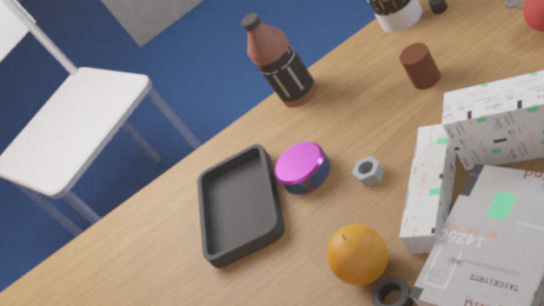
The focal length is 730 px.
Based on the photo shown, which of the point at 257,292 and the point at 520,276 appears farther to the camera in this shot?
the point at 257,292

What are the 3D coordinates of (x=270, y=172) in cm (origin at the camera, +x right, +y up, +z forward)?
(-0.2, -3.2, 117.6)

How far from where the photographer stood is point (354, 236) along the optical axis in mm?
922

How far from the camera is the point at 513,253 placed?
2.764 ft

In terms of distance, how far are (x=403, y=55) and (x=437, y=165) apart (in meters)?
0.23

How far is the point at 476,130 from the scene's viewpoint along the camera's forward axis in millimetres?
930

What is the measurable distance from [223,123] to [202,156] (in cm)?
125.1

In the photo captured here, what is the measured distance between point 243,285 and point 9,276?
1.83 meters

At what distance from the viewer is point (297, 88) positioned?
124.9cm

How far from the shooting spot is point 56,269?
1327 millimetres

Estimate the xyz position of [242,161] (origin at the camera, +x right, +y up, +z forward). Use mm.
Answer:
(-51, -14, 1239)

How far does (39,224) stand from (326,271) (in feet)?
6.54

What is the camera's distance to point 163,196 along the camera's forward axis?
51.34 inches

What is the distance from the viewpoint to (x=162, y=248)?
1.21 metres

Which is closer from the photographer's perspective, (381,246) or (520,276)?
(520,276)

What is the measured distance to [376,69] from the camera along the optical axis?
4.041 feet

